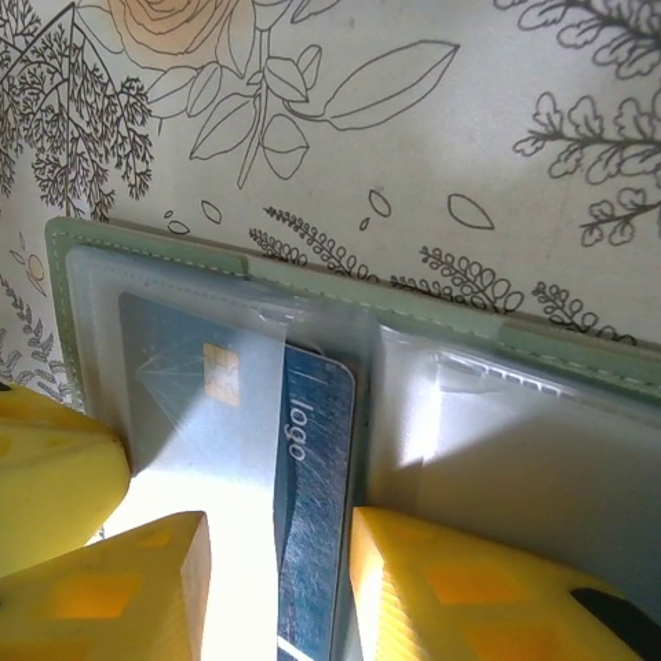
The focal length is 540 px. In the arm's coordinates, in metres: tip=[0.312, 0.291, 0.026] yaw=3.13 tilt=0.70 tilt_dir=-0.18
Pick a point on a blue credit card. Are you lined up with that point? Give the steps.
Blue credit card: at (314, 470)
Going straight down, the gripper lands at: (310, 512)
Error right in the picture ~ 0.001 m
Error up in the picture ~ 0.010 m
Picture right, in the arm's axes = (cos(yaw), sin(yaw)) = (cos(3.13), sin(3.13)) = (-1.000, 0.012)
Picture up, in the arm's axes = (-sin(yaw), cos(yaw)) = (-0.012, -1.000)
Move = error right * picture right + error up * picture up = 0.001 * (-1.000, 0.012) + 0.010 * (-0.012, -1.000) = (-0.001, -0.010) m
Goal = tip + move = (0.312, 0.291) + (-0.001, -0.010) = (0.311, 0.281) m
Length of the move = sqrt((-0.001)**2 + (-0.010)**2) = 0.010 m
Lined up (within 0.02 m)? 0.010 < 0.02, so yes
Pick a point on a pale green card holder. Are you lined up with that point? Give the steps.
Pale green card holder: at (548, 346)
Going straight down, the gripper lands at: (310, 512)
Error right in the picture ~ 0.035 m
Error up in the picture ~ 0.039 m
Picture right, in the arm's axes = (cos(yaw), sin(yaw)) = (cos(3.13), sin(3.13)) = (-1.000, 0.012)
Picture up, in the arm's axes = (-sin(yaw), cos(yaw)) = (-0.012, -1.000)
Move = error right * picture right + error up * picture up = 0.035 * (-1.000, 0.012) + 0.039 * (-0.012, -1.000) = (-0.035, -0.039) m
Goal = tip + move = (0.312, 0.291) + (-0.035, -0.039) = (0.277, 0.252) m
Length of the move = sqrt((-0.035)**2 + (-0.039)**2) = 0.052 m
Lined up (within 0.02 m)? 0.052 >= 0.02, so no
